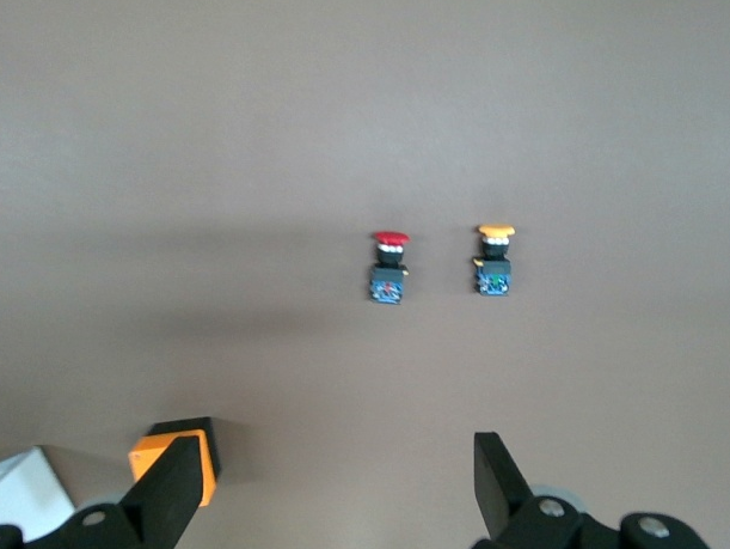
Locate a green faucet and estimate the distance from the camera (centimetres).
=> can't see any green faucet
Does the photo show a red button?
=> yep
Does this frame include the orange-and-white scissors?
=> nope
